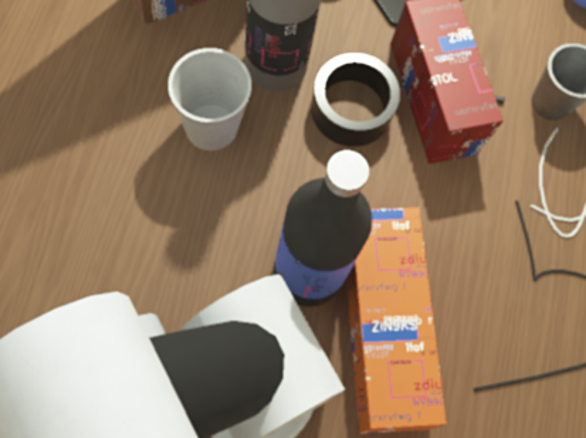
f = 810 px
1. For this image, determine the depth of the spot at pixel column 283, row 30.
0.811 metres
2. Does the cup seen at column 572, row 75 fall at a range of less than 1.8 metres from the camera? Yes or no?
yes
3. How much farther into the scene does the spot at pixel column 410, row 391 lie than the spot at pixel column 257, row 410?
0.191 metres
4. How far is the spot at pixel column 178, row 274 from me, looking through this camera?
0.866 metres
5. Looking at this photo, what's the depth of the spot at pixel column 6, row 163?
0.889 metres
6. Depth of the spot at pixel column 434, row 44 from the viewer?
0.870 metres
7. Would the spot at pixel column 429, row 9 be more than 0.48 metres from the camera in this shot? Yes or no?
yes
